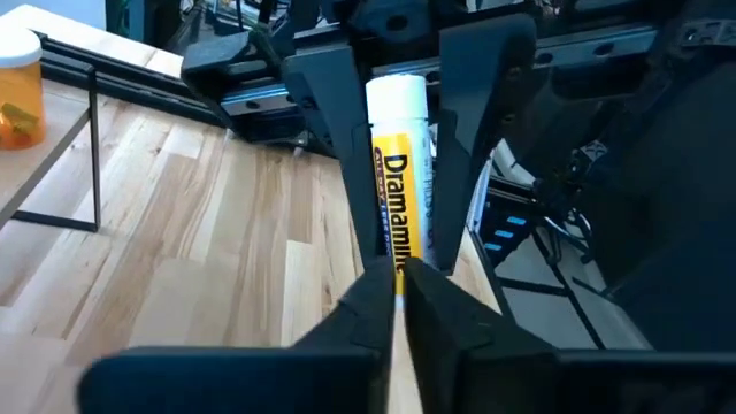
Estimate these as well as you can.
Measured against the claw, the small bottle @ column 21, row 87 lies left.
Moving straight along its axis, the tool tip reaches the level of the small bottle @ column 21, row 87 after 0.133 m.
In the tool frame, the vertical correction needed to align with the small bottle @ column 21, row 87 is 0.049 m up.
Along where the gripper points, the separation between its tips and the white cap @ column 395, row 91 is 0.023 m.
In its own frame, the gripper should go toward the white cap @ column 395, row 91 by 0.003 m left and 0.051 m up.
